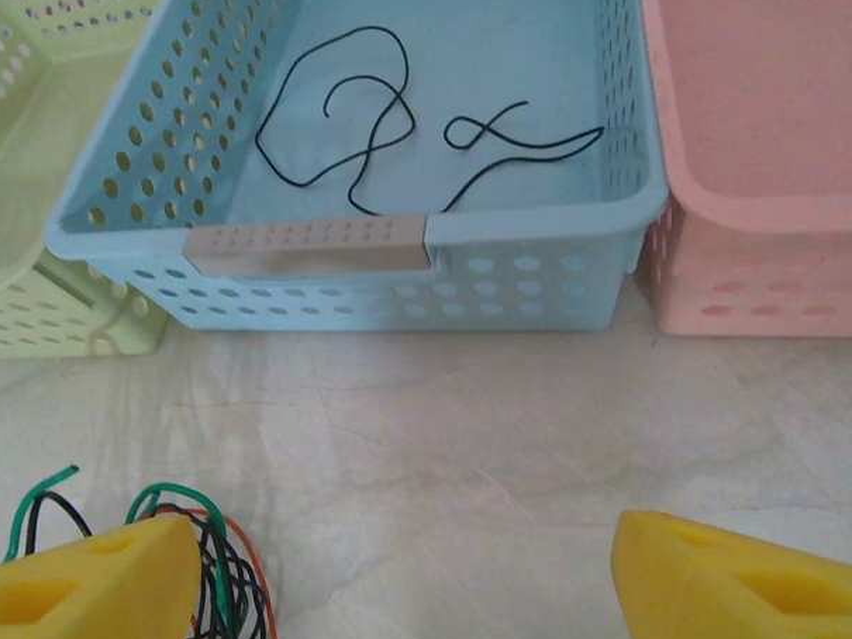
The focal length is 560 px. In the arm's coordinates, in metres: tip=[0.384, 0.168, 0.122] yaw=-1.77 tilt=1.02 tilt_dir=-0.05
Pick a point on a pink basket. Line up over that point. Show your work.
Pink basket: pixel (749, 248)
Where the gripper would land: (479, 605)
Offset right in the image ≈ 0.087 m
Offset up in the image ≈ 0.077 m
Image right, in the arm's axes = (cos(yaw), sin(yaw)) = (cos(-1.77), sin(-1.77)) = (-0.198, -0.980)
Image up, in the arm's axes = (-sin(yaw), cos(yaw)) = (0.980, -0.198)
Move = offset right × image right + offset up × image up = 0.087 × (-0.198, -0.980) + 0.077 × (0.980, -0.198) = (0.058, -0.101) m
Target = tip + move = (0.384, 0.168) + (0.058, -0.101) = (0.442, 0.067) m
Length of the move = √(0.058² + (-0.101)²) = 0.116 m
Lined up already (within 0.02 m)? 0.116 ≥ 0.02, so no
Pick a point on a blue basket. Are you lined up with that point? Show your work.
Blue basket: pixel (173, 209)
Where the gripper would land: (479, 605)
Offset right in the image ≈ -0.126 m
Offset up in the image ≈ 0.168 m
Image right, in the arm's axes = (cos(yaw), sin(yaw)) = (cos(-1.77), sin(-1.77)) = (-0.198, -0.980)
Image up, in the arm's axes = (-sin(yaw), cos(yaw)) = (0.980, -0.198)
Move = offset right × image right + offset up × image up = -0.126 × (-0.198, -0.980) + 0.168 × (0.980, -0.198) = (0.190, 0.090) m
Target = tip + move = (0.384, 0.168) + (0.190, 0.090) = (0.574, 0.258) m
Length of the move = √(0.190² + 0.090²) = 0.210 m
Lined up (within 0.02 m)? 0.210 ≥ 0.02, so no
